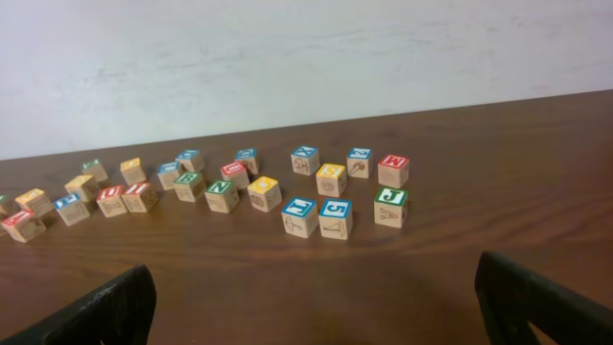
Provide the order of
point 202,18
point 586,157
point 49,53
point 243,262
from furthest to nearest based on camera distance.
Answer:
point 49,53, point 202,18, point 586,157, point 243,262

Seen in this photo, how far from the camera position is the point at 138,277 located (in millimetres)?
86

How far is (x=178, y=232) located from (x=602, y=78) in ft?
2.372

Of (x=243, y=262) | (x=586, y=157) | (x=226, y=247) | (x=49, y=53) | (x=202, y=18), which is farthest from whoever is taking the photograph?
(x=49, y=53)

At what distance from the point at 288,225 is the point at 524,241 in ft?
0.771

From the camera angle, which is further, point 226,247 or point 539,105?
point 539,105

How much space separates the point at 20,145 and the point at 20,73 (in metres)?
0.174

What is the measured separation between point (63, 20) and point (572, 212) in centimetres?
78.1

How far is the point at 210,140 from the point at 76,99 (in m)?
0.272

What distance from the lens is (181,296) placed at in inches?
12.01

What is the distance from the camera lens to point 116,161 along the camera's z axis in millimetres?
599

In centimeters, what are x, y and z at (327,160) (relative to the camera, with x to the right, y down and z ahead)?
(3.3, -1.9, 48.9)

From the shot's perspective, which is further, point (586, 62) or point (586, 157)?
point (586, 62)

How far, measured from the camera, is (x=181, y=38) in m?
0.543

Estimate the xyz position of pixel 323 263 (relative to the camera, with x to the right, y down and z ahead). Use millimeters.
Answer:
(17, 90, 316)

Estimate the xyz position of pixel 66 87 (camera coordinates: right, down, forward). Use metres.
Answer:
(-0.460, -0.162, 0.601)

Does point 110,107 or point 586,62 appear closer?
point 586,62

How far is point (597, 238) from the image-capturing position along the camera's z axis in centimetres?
29.2

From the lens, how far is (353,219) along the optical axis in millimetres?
365

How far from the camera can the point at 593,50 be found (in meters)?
0.519

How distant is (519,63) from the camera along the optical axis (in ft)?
1.758

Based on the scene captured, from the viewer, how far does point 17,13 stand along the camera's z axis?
53.3 centimetres

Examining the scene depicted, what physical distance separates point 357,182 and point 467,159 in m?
0.157
